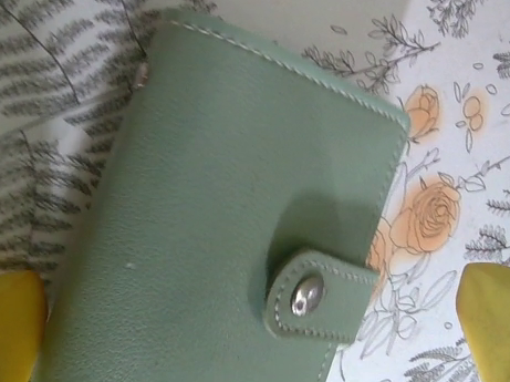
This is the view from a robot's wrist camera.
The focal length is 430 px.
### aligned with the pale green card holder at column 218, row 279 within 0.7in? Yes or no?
yes

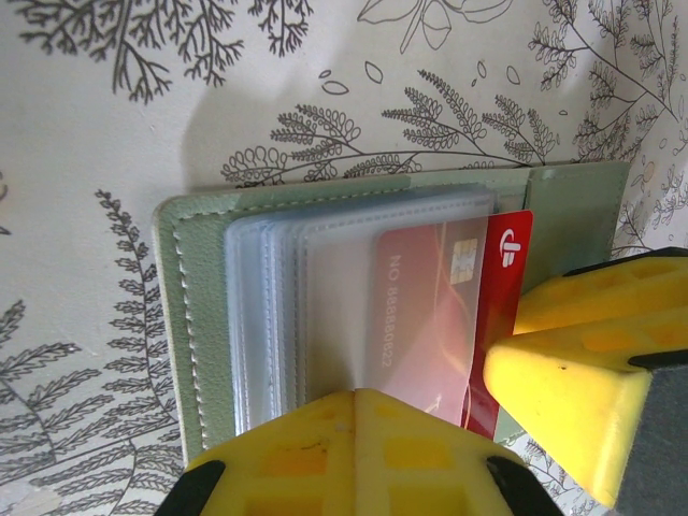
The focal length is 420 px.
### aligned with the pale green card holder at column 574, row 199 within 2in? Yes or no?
no

